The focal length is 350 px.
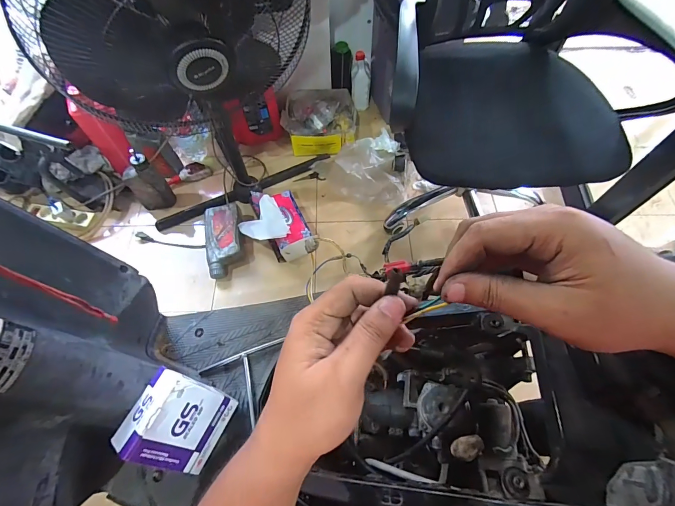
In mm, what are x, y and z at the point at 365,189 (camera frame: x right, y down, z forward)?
(94, -215, 1173)

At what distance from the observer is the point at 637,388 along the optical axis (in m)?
0.274

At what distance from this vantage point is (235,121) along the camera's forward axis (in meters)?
1.210

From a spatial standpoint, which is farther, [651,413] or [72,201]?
[72,201]

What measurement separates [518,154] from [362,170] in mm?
521

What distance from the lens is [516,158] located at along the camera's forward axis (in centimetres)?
79.0

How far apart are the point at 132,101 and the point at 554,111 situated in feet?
2.829

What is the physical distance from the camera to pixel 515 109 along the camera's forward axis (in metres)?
0.802

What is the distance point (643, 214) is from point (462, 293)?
1.284 m

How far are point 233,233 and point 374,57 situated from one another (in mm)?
839

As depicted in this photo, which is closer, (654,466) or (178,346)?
(654,466)

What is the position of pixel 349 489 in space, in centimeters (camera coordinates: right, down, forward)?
(1.4, 26.4, 38.5)

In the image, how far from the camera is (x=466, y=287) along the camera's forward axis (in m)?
0.205

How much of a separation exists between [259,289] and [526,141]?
31.52 inches

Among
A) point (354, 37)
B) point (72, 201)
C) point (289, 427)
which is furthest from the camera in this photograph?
point (354, 37)

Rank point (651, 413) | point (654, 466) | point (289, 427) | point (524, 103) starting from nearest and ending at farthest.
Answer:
point (289, 427) < point (654, 466) < point (651, 413) < point (524, 103)

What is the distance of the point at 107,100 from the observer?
21.95 inches

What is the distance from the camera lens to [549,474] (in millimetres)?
304

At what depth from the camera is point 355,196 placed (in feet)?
3.855

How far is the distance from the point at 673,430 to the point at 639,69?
1.802 metres

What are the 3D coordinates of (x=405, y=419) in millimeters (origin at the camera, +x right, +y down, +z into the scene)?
(88, 217, 449)

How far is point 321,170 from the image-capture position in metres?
1.207

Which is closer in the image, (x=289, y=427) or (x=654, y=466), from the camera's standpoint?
(x=289, y=427)
